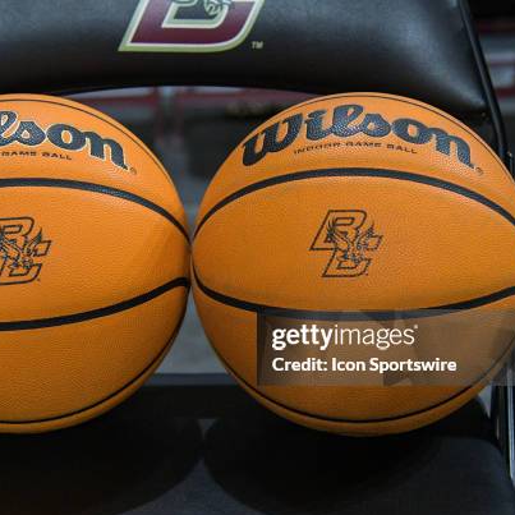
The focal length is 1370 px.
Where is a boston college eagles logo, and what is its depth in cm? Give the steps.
Location: (346, 243)
Endpoints: (345, 210), (346, 276)
Size in the image = √((346 − 345)² + (276 − 210)²) = 66 px
Physical size ≈ 4.5 cm
Depth = focal length × physical size ÷ size in the image = 1370 × 4.5 ÷ 66 = 93.4 cm
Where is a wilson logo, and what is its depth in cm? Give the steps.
Location: (350, 128)
Endpoints: (253, 136), (468, 146)
Size in the image = √((468 − 253)² + (146 − 136)²) = 215 px
Physical size ≈ 15.1 cm
Depth = focal length × physical size ÷ size in the image = 1370 × 15.1 ÷ 215 = 96.2 cm
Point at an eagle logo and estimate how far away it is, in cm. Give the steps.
Location: (15, 249)
Endpoints: (12, 217), (19, 283)
Size in the image = √((19 − 12)² + (283 − 217)²) = 66 px
Physical size ≈ 4.5 cm
Depth = focal length × physical size ÷ size in the image = 1370 × 4.5 ÷ 66 = 93.4 cm
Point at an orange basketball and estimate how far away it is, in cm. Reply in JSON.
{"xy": [362, 247], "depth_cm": 91.5}
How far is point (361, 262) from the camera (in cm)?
91.5
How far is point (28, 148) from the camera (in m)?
0.96
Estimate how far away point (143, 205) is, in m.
0.98
